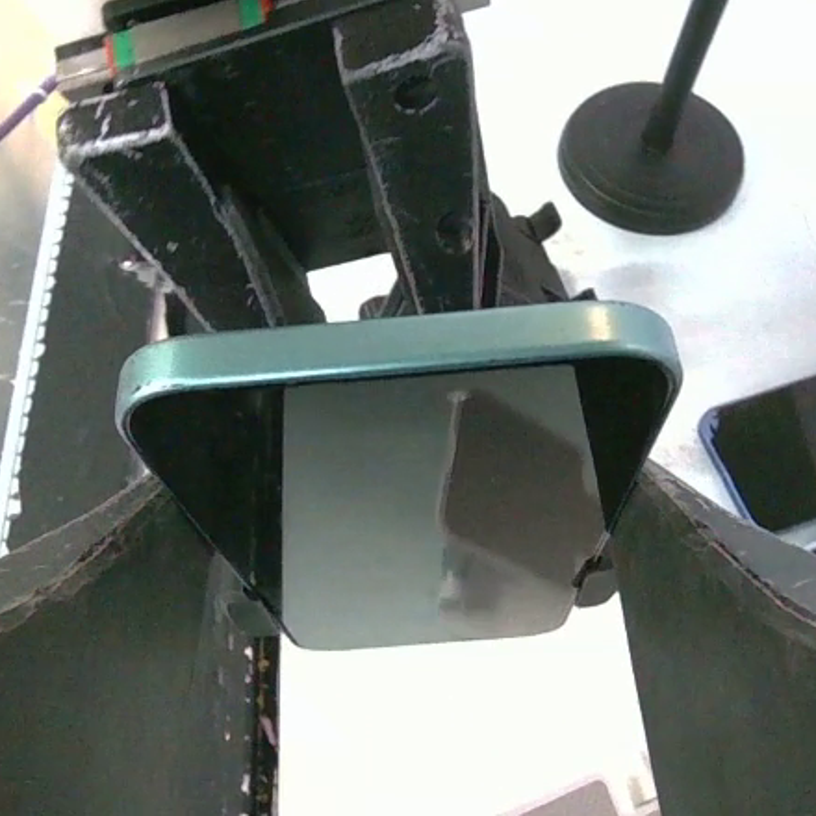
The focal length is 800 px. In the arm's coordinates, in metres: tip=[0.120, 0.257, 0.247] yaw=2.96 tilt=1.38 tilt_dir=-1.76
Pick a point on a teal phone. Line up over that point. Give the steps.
Teal phone: pixel (395, 459)
Spot straight below the gripper: (412, 665)
Offset right in the picture ≈ -0.002 m
Offset up in the picture ≈ -0.016 m (measured parallel to the ground, though from here the point appears above the landing spot)
Picture right, in the arm's axes = (cos(yaw), sin(yaw)) = (cos(2.96), sin(2.96)) = (-0.984, 0.181)
Picture up, in the arm's axes = (-sin(yaw), cos(yaw)) = (-0.181, -0.984)
Move = offset right × picture right + offset up × picture up = -0.002 × (-0.984, 0.181) + (-0.016) × (-0.181, -0.984) = (0.005, 0.015) m
Goal = tip + move = (0.120, 0.257) + (0.005, 0.015) = (0.125, 0.272) m
Length of the move = √(0.005² + 0.015²) = 0.016 m
Lined up already (within 0.02 m)? 0.016 < 0.02, so yes
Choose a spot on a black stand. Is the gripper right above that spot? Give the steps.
Black stand: pixel (657, 180)
Spot straight below the gripper: (412, 665)
Offset right in the picture ≈ 0.145 m
Offset up in the picture ≈ 0.269 m
Picture right, in the arm's axes = (cos(yaw), sin(yaw)) = (cos(2.96), sin(2.96)) = (-0.984, 0.181)
Picture up, in the arm's axes = (-sin(yaw), cos(yaw)) = (-0.181, -0.984)
Move = offset right × picture right + offset up × picture up = 0.145 × (-0.984, 0.181) + 0.269 × (-0.181, -0.984) = (-0.191, -0.238) m
Goal = tip + move = (0.120, 0.257) + (-0.191, -0.238) = (-0.071, 0.019) m
Length of the move = √((-0.191)² + (-0.238)²) = 0.305 m
Lined up (within 0.02 m)? 0.305 ≥ 0.02, so no
